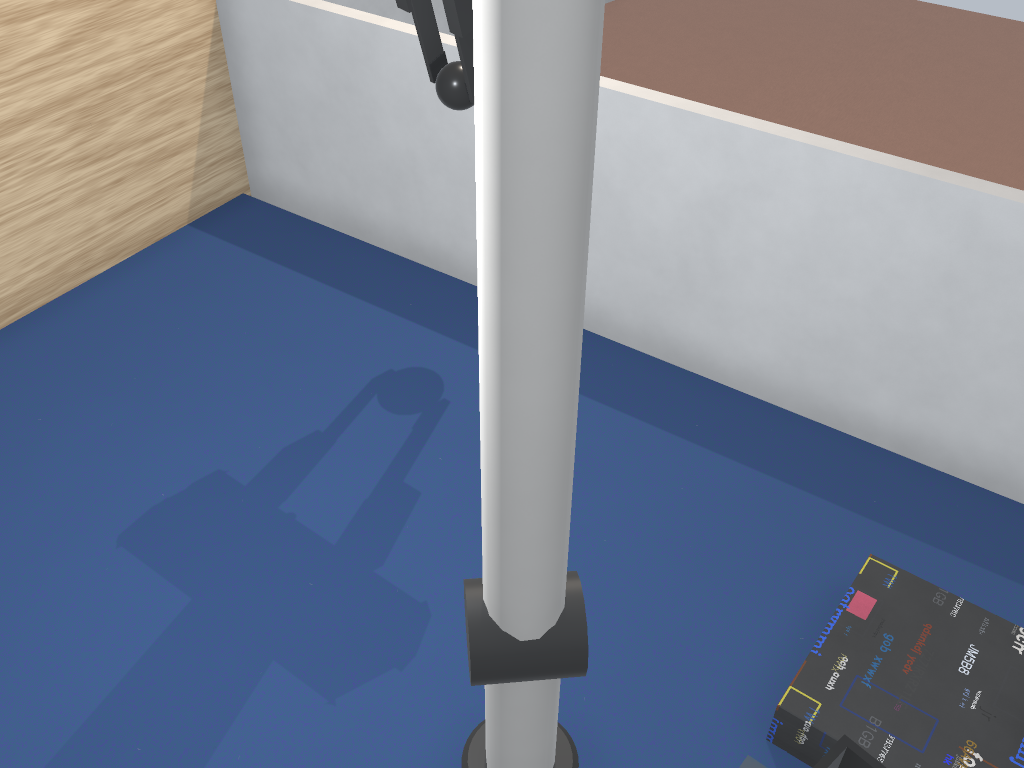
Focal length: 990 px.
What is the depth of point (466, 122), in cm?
99.8
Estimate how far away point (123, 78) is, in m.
1.034
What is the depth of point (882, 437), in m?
0.918
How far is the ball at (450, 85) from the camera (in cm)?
83.6
